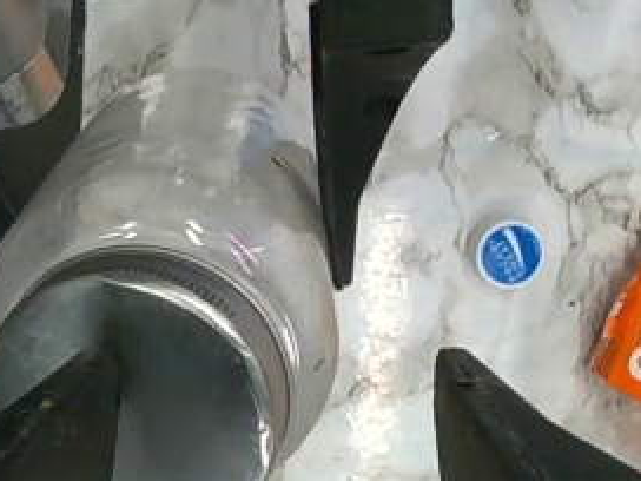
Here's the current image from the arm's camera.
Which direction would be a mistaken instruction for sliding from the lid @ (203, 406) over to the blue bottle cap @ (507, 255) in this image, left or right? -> left
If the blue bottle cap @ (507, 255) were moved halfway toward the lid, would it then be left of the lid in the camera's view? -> no
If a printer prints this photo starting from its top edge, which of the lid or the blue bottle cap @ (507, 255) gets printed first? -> the blue bottle cap
